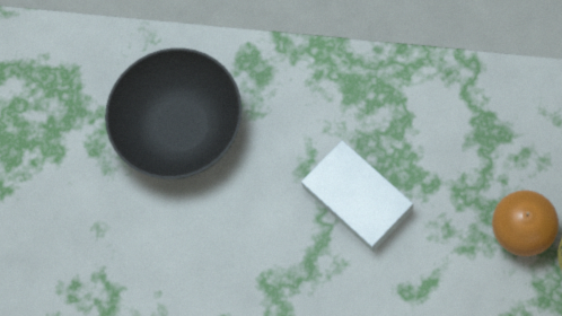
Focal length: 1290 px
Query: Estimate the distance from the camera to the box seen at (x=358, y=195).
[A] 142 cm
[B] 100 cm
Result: A
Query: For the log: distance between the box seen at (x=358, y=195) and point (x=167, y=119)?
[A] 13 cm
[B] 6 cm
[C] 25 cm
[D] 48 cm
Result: C
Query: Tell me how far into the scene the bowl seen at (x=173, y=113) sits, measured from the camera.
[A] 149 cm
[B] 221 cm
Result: A
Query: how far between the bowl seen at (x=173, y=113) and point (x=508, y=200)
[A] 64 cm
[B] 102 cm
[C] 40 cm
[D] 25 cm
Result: C
